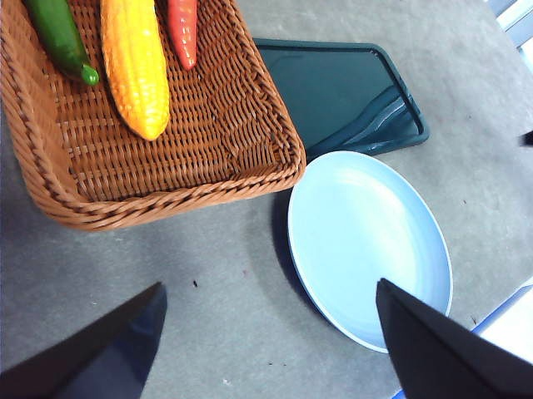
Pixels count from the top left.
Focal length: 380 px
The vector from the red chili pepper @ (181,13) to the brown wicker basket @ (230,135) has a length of 11.6 cm.
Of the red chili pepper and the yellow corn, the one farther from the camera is the red chili pepper.
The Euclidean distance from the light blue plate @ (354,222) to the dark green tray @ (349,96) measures 17.6 cm.
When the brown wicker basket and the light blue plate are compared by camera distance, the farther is the light blue plate.
